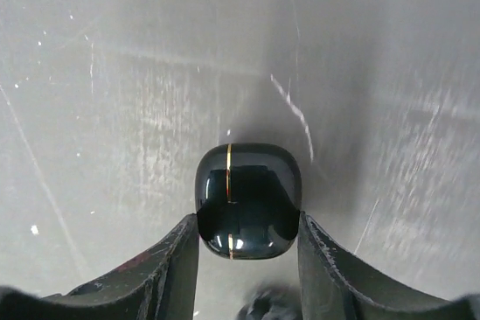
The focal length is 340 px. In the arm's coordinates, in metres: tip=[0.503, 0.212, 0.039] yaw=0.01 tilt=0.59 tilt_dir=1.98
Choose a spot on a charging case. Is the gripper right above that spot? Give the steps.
Charging case: pixel (246, 199)
Going straight down, the gripper lands at: (251, 220)
Offset right in the picture ≈ 0.000 m
Offset up in the picture ≈ 0.012 m
Picture right, in the arm's axes = (cos(yaw), sin(yaw)) = (cos(0.01), sin(0.01)) = (1.000, 0.010)
Picture up, in the arm's axes = (-sin(yaw), cos(yaw)) = (-0.010, 1.000)
Move = offset right × picture right + offset up × picture up = 0.000 × (1.000, 0.010) + 0.012 × (-0.010, 1.000) = (0.000, 0.012) m
Target = tip + move = (0.503, 0.212) + (0.000, 0.012) = (0.503, 0.224) m
Length of the move = √(0.000² + 0.012²) = 0.012 m
Lined up (within 0.02 m)? 0.012 < 0.02, so yes
